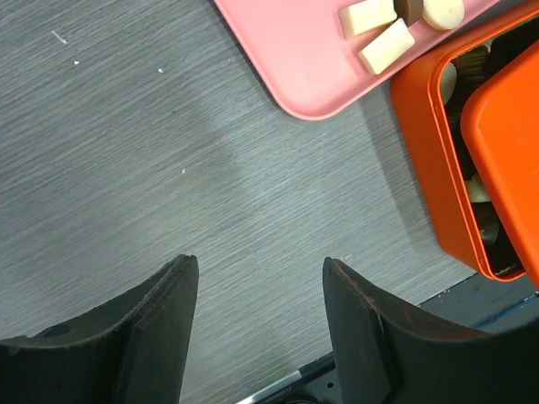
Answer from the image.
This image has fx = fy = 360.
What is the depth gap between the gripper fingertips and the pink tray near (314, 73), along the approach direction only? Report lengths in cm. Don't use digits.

Seventeen centimetres.

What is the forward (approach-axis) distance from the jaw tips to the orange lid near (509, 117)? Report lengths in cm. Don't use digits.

Eleven centimetres.

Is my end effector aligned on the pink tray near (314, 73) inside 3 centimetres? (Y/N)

N.

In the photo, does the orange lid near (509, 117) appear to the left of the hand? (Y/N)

N.

